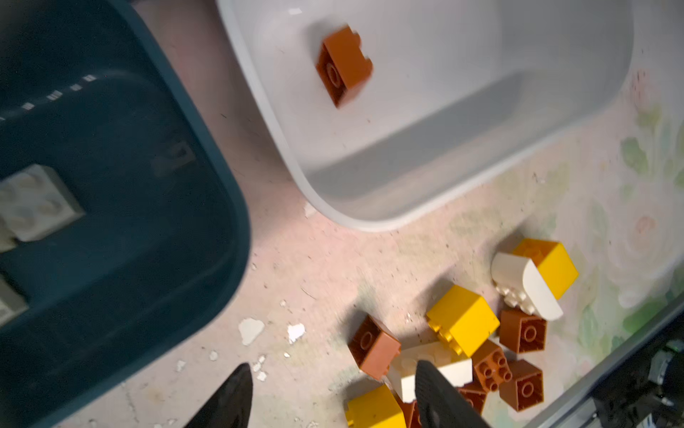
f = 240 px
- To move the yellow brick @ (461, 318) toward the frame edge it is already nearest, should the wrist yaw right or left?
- left
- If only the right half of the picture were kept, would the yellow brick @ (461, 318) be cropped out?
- no
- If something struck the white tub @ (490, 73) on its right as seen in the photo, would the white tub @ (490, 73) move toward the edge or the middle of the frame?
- the middle
